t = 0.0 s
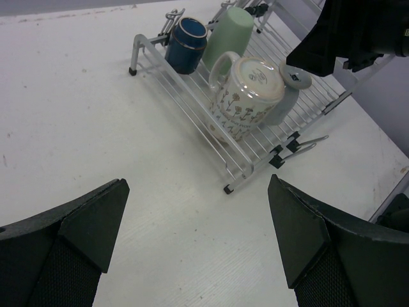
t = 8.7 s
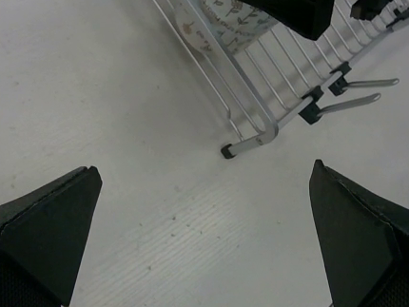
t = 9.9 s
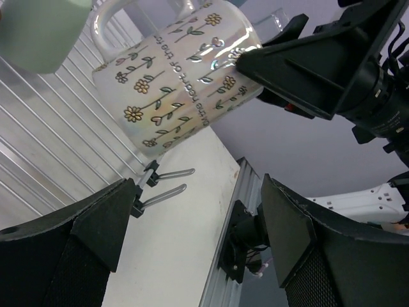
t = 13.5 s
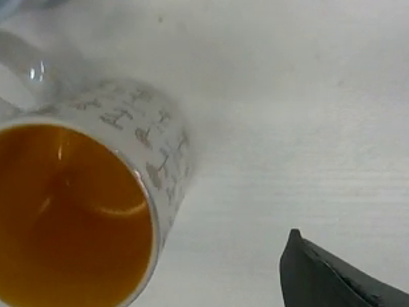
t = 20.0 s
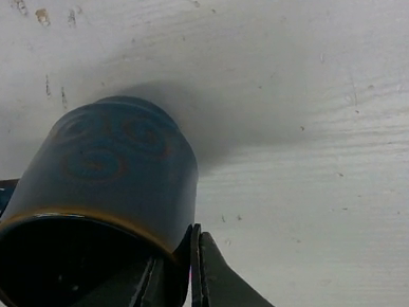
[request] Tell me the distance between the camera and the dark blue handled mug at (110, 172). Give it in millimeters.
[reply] 124 millimetres
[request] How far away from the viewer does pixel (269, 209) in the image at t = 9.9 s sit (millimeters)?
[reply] 133 millimetres
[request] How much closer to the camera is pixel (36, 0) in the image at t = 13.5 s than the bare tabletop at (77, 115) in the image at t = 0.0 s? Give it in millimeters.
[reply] 202 millimetres
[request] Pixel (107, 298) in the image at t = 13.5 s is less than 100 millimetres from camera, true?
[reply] no
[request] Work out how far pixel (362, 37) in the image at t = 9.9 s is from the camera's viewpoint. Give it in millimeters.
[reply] 175 millimetres
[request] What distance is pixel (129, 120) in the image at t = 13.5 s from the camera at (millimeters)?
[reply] 212 millimetres
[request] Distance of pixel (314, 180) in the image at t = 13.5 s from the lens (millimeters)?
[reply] 297 millimetres
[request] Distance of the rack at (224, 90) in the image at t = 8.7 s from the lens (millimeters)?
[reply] 419 millimetres
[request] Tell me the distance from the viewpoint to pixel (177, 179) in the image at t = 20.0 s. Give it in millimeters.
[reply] 144 millimetres
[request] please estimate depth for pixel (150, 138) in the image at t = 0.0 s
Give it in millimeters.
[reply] 440 millimetres
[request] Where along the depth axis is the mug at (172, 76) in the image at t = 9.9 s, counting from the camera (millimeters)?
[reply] 173 millimetres
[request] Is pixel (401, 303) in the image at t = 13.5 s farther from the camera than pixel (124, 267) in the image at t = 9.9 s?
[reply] no
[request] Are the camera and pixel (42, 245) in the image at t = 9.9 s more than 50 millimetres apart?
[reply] yes
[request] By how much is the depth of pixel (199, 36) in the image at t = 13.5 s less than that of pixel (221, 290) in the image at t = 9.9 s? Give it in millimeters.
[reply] 176 millimetres
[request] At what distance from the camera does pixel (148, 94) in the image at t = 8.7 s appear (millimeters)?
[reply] 381 millimetres
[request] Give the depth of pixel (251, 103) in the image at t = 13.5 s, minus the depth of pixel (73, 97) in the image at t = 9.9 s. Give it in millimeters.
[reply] -103 millimetres
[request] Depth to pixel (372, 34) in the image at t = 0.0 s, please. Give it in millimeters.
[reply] 283 millimetres
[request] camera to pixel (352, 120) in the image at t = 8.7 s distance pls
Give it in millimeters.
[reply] 500 millimetres
